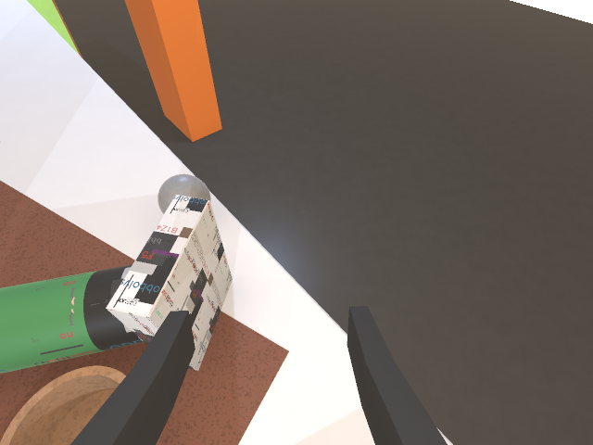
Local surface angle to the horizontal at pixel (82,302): 14 deg
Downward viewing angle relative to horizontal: 52 deg
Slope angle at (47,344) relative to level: 60 deg
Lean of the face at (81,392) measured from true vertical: 6 deg
